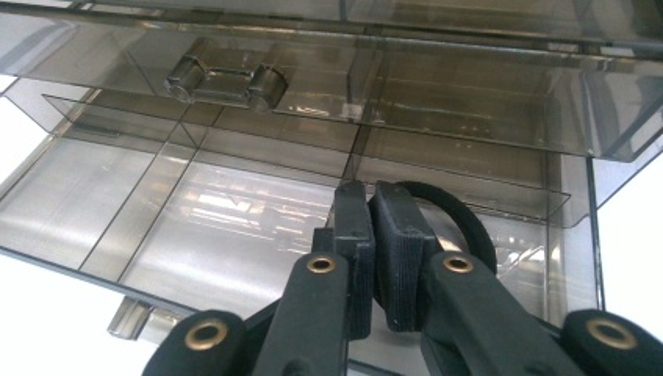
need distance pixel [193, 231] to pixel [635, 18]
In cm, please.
The distance is about 14.2 centimetres.

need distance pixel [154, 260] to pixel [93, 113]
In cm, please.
The distance is about 9.4 centimetres.

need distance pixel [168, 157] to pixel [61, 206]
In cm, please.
The distance is about 4.8 centimetres.

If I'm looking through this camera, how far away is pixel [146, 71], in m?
Depth: 0.111 metres.

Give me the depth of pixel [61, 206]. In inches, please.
Close to 5.7 inches.

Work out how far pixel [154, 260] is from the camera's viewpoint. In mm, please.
Estimated at 129 millimetres.

